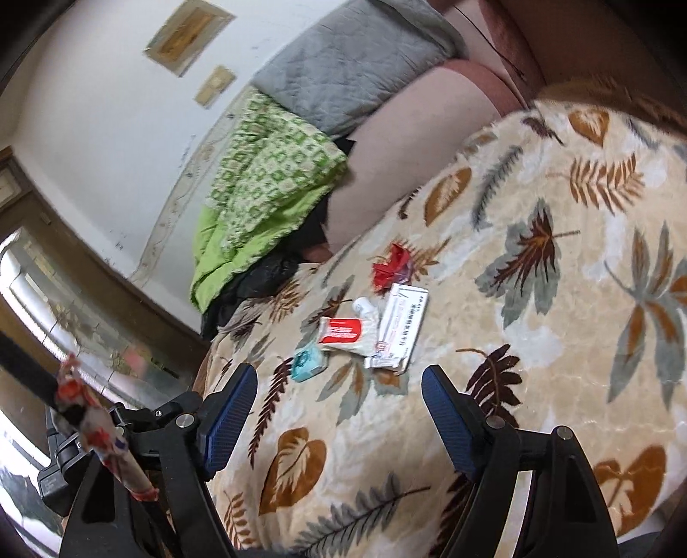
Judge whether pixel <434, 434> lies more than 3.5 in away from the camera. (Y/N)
Y
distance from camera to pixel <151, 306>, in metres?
roughly 1.111 m
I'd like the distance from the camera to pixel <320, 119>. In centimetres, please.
roughly 59.4 cm
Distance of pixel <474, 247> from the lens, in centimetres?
roughly 32.4 cm
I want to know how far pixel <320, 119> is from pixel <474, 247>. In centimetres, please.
roughly 54.4 cm
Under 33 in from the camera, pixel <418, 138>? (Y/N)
Y
